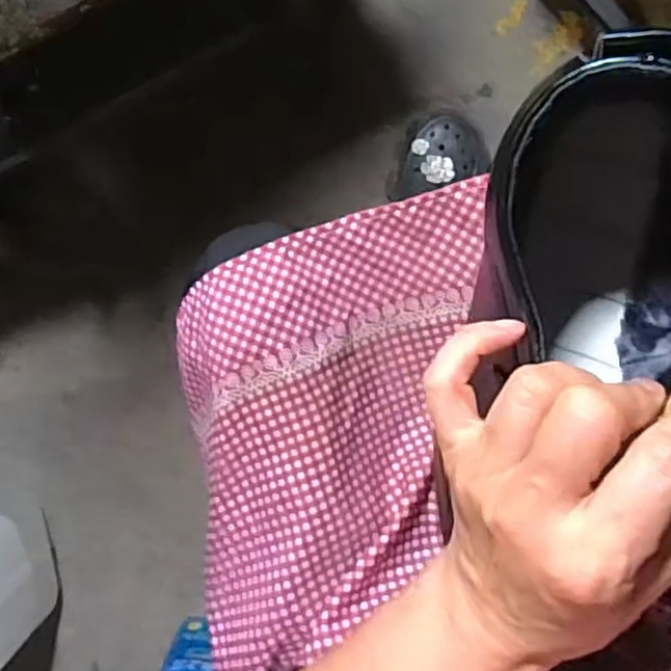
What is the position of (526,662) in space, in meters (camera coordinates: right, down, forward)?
(0.062, 0.107, 0.262)

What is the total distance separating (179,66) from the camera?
25.86 inches

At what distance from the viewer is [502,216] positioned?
9.19 inches

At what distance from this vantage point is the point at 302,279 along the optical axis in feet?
1.340

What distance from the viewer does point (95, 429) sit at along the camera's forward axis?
0.830 meters

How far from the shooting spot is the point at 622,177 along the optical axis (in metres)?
0.310

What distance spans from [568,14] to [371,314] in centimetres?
59.2

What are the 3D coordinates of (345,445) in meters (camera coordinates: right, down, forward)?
(0.003, 0.059, 0.417)

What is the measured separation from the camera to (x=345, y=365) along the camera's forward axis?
42.0 centimetres

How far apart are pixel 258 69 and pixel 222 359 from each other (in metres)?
0.392

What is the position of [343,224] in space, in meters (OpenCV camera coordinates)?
(0.003, -0.071, 0.405)

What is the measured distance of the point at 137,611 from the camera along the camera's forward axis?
0.863m

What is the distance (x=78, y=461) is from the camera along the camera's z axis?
2.732 feet

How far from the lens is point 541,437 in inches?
8.46

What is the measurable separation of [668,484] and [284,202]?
599 millimetres

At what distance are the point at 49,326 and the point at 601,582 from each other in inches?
29.73

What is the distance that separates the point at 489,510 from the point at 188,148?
581 millimetres

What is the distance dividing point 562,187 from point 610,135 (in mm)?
31
